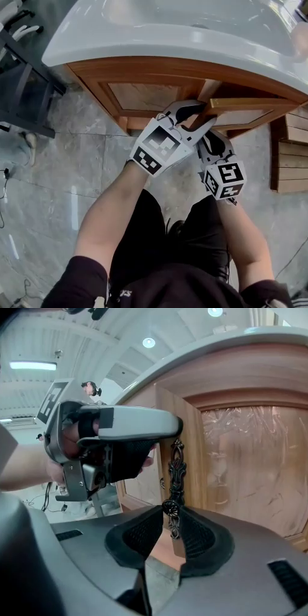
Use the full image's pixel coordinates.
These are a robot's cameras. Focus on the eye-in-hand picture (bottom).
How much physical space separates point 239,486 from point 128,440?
0.170 m

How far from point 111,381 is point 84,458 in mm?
4869

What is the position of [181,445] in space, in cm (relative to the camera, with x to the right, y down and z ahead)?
(3.1, -2.0, 10.4)

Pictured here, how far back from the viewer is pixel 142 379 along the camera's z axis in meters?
0.188

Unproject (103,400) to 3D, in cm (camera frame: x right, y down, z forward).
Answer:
(-183.7, -208.2, 279.6)

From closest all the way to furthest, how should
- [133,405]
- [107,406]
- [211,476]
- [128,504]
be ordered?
[107,406] < [211,476] < [133,405] < [128,504]

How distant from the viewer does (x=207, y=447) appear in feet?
0.413

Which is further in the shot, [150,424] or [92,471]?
[92,471]

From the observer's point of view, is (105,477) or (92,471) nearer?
(92,471)

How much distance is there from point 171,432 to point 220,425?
89mm

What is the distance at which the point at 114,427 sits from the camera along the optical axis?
0.252 ft

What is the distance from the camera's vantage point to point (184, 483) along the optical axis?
0.352 ft

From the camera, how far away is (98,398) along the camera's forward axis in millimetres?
2616

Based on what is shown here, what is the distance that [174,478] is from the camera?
0.359ft

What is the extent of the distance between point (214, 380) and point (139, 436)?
13.4cm

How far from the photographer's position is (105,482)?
0.434 feet

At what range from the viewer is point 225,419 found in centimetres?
10.4

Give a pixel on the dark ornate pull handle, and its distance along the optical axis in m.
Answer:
[174, 469], 0.109 m
